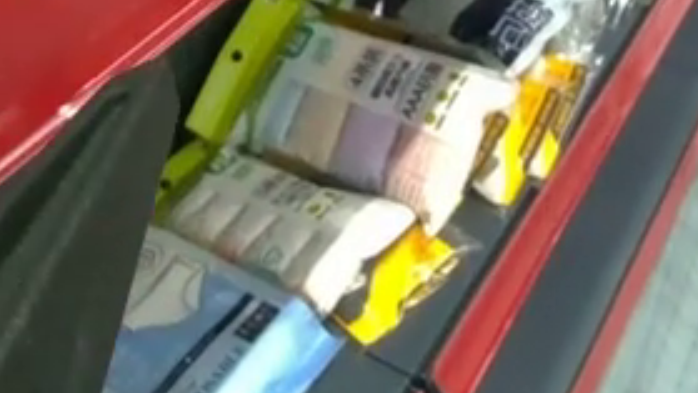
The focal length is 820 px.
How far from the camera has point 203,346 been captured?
527 millimetres

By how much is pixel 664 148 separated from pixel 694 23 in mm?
274

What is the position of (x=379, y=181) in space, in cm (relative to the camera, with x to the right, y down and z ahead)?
(2.3, -1.1, 60.4)

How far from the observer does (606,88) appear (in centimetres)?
69.2

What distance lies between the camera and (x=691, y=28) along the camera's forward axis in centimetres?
124.6

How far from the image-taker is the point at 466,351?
57.3cm

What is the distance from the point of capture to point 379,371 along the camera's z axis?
550 mm

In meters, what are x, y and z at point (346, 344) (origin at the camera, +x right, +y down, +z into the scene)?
(0.000, 0.097, 0.560)

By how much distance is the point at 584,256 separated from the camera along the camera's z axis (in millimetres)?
1026

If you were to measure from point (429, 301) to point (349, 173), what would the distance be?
112 millimetres

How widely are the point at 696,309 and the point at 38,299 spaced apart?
3.787ft

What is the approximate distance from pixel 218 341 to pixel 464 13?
0.998ft

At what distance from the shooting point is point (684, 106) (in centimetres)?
115.6

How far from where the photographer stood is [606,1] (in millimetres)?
737

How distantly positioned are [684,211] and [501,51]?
0.733 meters

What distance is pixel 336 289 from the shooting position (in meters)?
0.555

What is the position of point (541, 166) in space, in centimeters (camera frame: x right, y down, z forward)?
(15.2, -2.3, 63.7)
